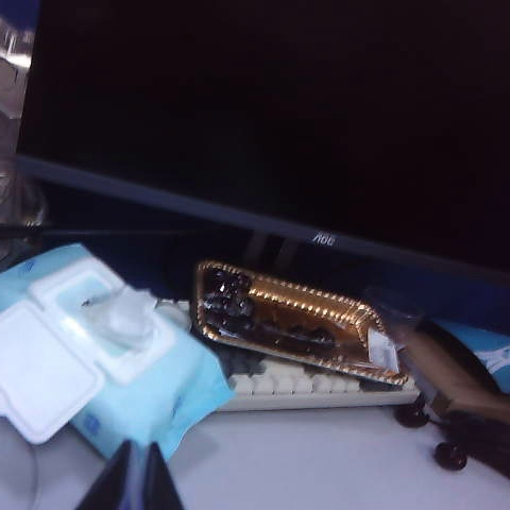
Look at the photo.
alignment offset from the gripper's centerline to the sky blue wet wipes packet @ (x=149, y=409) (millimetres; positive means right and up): [-21, -193]
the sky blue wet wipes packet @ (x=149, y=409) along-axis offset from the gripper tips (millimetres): 193
